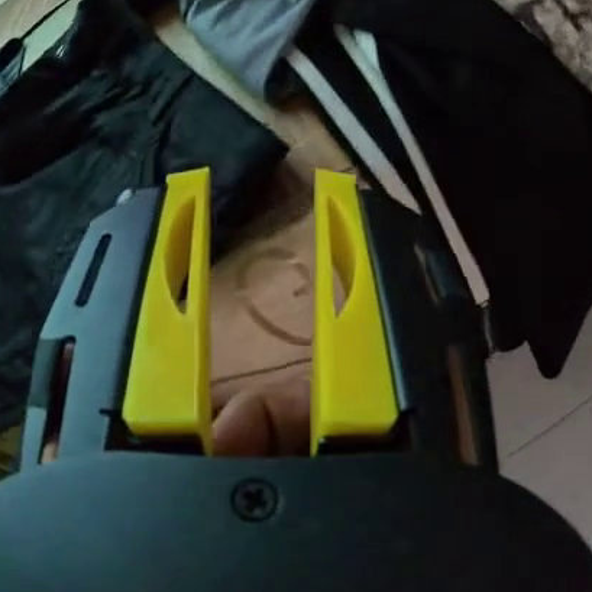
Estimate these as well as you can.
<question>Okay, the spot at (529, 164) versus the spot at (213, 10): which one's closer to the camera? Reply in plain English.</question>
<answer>Of the two, the spot at (529, 164) and the spot at (213, 10), the one nearest the camera is the spot at (529, 164).</answer>
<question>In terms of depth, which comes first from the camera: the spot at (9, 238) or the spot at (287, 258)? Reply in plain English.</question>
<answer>Between the spot at (287, 258) and the spot at (9, 238), the nearer to the camera turns out to be the spot at (287, 258).</answer>
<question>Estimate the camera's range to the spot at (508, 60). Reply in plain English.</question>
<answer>The spot at (508, 60) is at a depth of 21.1 cm.</answer>
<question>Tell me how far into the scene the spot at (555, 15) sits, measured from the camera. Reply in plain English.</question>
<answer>The z-distance from the camera to the spot at (555, 15) is 18.6 cm.</answer>
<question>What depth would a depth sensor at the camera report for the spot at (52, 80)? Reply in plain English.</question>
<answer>The camera is separated from the spot at (52, 80) by 39.7 cm.</answer>
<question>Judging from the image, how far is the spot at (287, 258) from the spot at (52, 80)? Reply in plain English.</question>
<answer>Taking depth into account, the spot at (287, 258) and the spot at (52, 80) are 39.7 cm apart.</answer>
